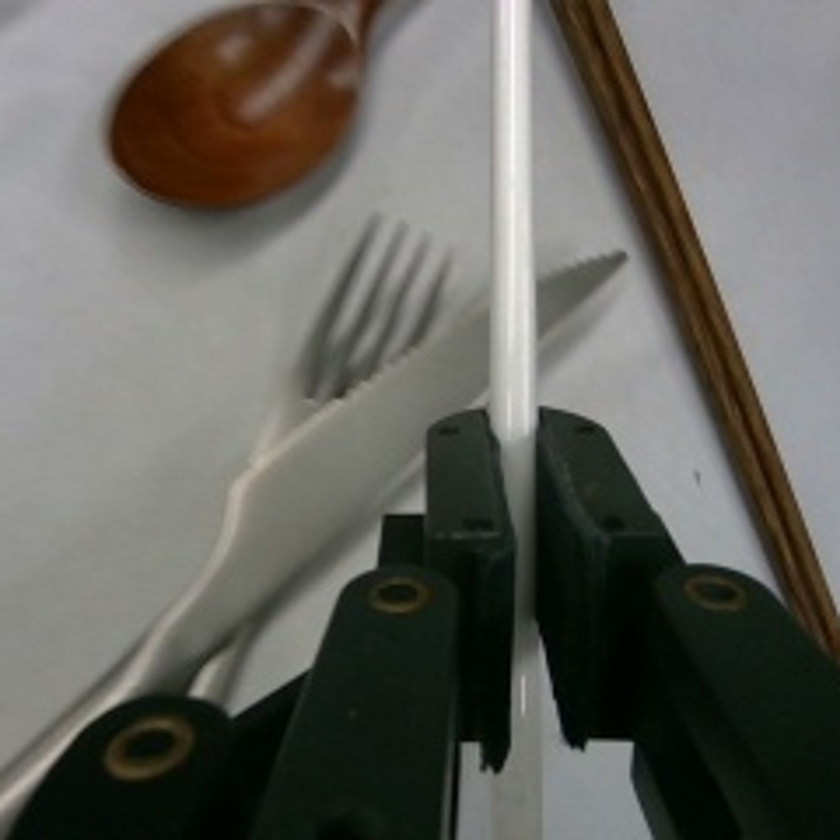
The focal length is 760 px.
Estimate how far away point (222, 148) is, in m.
0.15
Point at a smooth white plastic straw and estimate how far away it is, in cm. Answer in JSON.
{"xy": [512, 341], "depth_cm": 10.2}
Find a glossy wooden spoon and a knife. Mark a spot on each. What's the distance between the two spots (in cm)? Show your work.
Glossy wooden spoon: pixel (232, 113), depth ≈ 15.4 cm
Knife: pixel (337, 460), depth ≈ 14.6 cm
Offset in the image plane ≈ 7.4 cm
Depth offset = 15.4 − 14.6 = 0.8 cm
Distance = √(offset in the image plane² + depth offset²) = √(7.4² + 0.8²) = 7.4 cm
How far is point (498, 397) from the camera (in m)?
0.10
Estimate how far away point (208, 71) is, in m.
0.15
